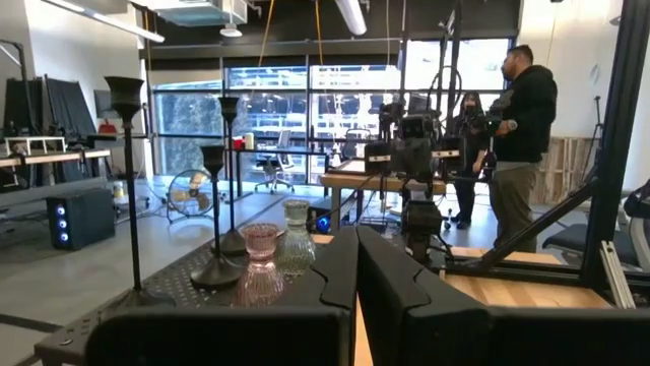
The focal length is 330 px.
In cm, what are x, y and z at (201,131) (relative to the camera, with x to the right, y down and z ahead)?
(-192.7, -84.0, 504.3)

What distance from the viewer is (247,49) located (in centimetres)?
477.9

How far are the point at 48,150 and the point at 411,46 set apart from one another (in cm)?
405.7

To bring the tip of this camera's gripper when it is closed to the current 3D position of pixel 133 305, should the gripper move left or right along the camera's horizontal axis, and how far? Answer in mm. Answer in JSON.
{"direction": "left", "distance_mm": 206}

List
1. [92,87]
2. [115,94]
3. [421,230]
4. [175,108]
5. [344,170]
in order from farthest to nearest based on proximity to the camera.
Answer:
1. [175,108]
2. [92,87]
3. [344,170]
4. [421,230]
5. [115,94]

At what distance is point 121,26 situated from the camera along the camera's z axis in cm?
453.1

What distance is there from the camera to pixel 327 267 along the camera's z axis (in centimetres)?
7.5

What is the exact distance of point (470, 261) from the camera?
774mm

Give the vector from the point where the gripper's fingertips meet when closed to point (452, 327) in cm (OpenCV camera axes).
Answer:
(0.6, -0.1, -6.7)

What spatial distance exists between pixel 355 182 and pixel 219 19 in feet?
12.53

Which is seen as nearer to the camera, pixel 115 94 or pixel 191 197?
pixel 115 94

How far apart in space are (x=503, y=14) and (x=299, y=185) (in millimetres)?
3494

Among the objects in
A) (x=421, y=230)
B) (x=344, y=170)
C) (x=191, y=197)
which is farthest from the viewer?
(x=191, y=197)

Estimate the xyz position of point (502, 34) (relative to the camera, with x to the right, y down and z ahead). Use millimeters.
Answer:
(2113, -1836, 3932)

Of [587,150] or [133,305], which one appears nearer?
[133,305]

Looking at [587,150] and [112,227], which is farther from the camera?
[587,150]

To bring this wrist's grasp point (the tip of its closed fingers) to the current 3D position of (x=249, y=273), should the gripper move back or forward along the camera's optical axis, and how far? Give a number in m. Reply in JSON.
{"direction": "forward", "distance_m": 0.239}

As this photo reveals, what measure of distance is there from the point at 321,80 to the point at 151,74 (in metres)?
2.69

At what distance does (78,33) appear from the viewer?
4.30 m

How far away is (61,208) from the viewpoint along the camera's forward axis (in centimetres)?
286.4

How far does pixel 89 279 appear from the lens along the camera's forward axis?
240.8cm

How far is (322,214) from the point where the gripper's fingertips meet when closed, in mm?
2603

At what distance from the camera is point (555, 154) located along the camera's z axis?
429.7 centimetres

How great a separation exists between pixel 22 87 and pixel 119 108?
4565 mm

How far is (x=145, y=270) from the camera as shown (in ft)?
8.51

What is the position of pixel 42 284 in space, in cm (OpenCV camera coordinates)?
(-203.1, 69.6, 232.0)

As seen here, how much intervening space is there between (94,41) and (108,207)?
2772 mm
